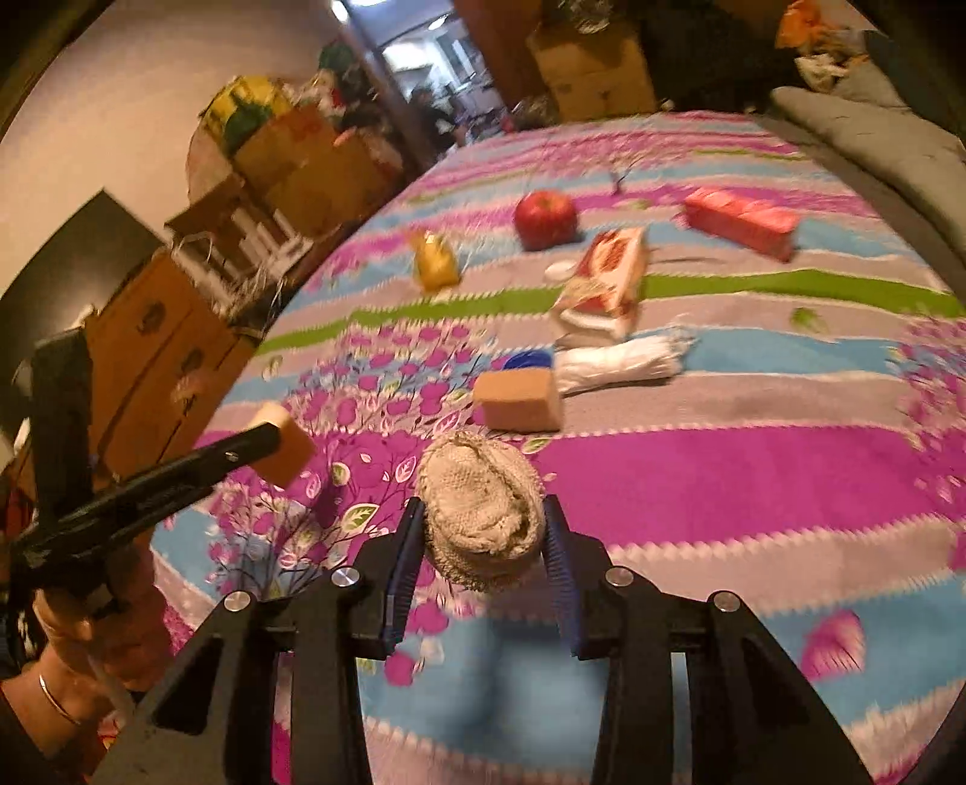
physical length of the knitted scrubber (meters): 0.053
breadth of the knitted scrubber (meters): 0.037
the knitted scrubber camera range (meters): 0.115
